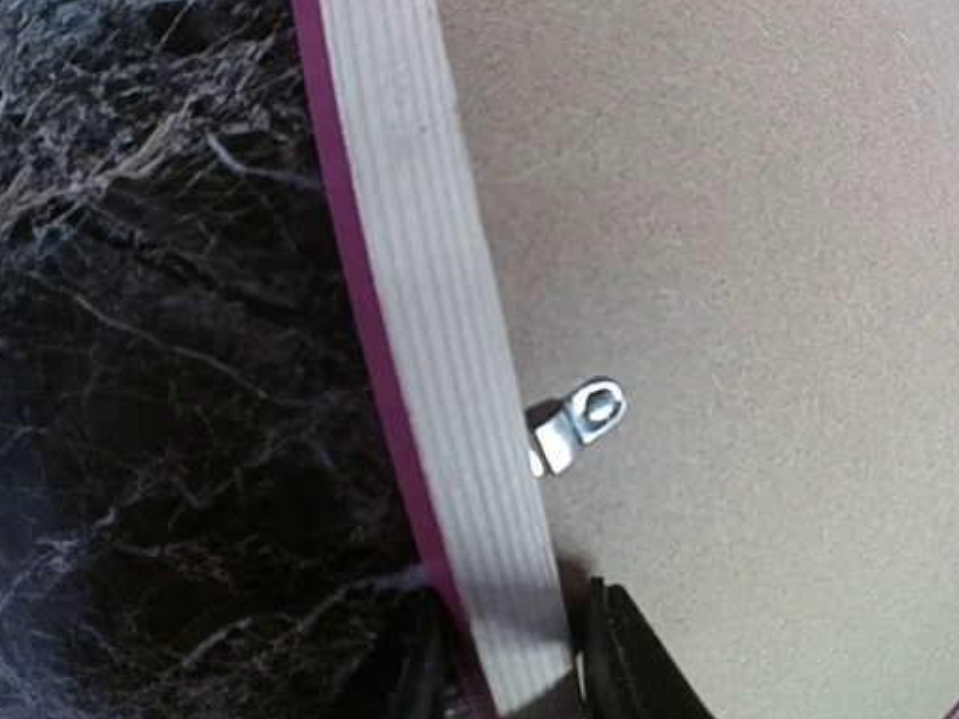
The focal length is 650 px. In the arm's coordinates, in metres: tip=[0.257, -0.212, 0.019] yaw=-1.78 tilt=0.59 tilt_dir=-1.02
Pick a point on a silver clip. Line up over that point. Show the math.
Silver clip: at (582, 425)
Spot straight below the gripper: (514, 615)
Offset right in the image ≈ 0.011 m
Offset up in the image ≈ 0.030 m
Image right, in the arm's axes = (cos(yaw), sin(yaw)) = (cos(-1.78), sin(-1.78)) = (-0.208, -0.978)
Image up, in the arm's axes = (-sin(yaw), cos(yaw)) = (0.978, -0.208)
Move = offset right · image right + offset up · image up = 0.011 · (-0.208, -0.978) + 0.030 · (0.978, -0.208) = (0.027, -0.017) m
Goal = tip + move = (0.257, -0.212) + (0.027, -0.017) = (0.284, -0.229) m
Length of the move = √(0.027² + (-0.017)²) = 0.032 m
Already lined up (within 0.02 m)? 0.032 ≥ 0.02, so no
